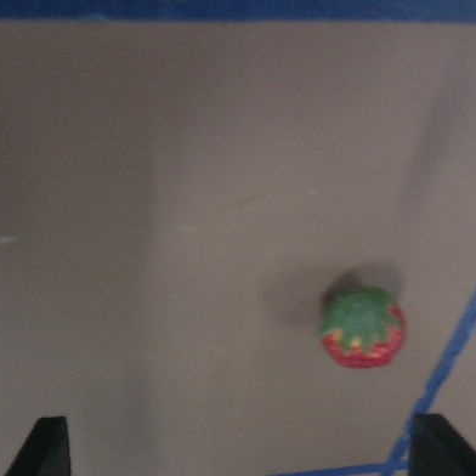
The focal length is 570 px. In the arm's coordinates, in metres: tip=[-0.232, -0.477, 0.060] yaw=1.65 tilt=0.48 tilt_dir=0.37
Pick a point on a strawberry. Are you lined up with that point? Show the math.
Strawberry: at (363, 324)
Spot straight below the gripper: (202, 280)
Offset right in the image ≈ 0.064 m
Offset up in the image ≈ -0.025 m
Image right, in the arm's axes = (cos(yaw), sin(yaw)) = (cos(1.65), sin(1.65)) = (-0.079, 0.997)
Image up, in the arm's axes = (-sin(yaw), cos(yaw)) = (-0.997, -0.079)
Move = offset right * image right + offset up * image up = 0.064 * (-0.079, 0.997) + (-0.025) * (-0.997, -0.079) = (0.020, 0.066) m
Goal = tip + move = (-0.232, -0.477) + (0.020, 0.066) = (-0.212, -0.411) m
Length of the move = sqrt(0.020^2 + 0.066^2) = 0.069 m
Lined up (within 0.02 m)? 0.069 >= 0.02, so no
